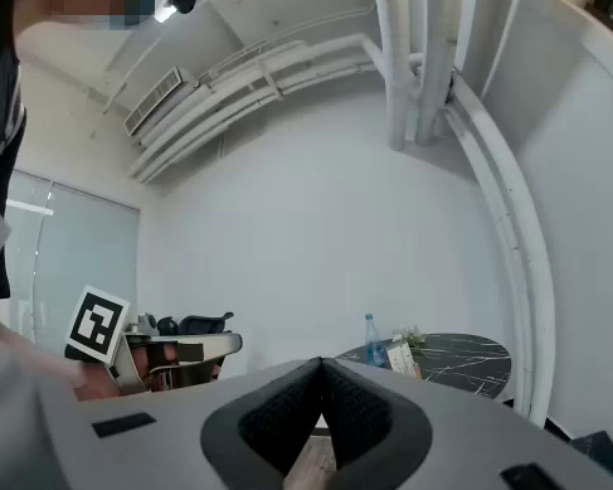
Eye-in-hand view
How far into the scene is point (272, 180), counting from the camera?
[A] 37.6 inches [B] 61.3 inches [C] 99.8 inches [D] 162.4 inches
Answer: [B]
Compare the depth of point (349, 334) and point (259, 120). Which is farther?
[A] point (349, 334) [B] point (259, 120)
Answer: [B]
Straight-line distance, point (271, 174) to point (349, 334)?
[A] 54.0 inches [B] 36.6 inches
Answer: [A]
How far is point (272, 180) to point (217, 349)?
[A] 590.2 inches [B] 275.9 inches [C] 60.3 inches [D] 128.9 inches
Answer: [C]
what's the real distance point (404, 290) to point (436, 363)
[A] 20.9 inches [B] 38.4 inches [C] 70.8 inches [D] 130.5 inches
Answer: [A]
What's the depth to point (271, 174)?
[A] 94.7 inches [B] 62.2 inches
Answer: [B]
